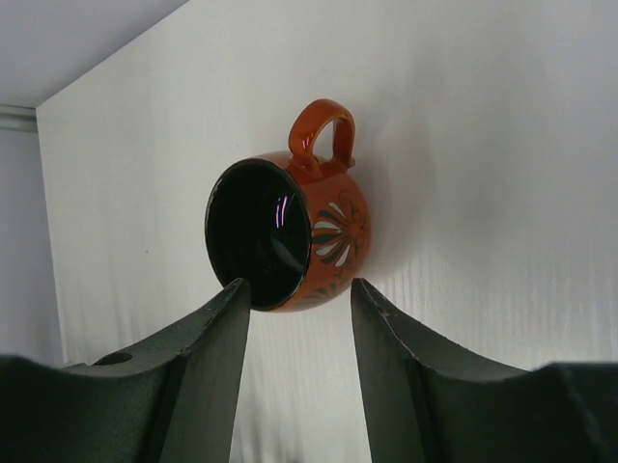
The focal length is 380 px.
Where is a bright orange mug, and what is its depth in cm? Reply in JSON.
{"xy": [288, 226], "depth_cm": 20.0}
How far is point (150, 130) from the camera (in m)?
0.332
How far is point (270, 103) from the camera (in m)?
0.240
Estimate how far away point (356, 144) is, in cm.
20.3
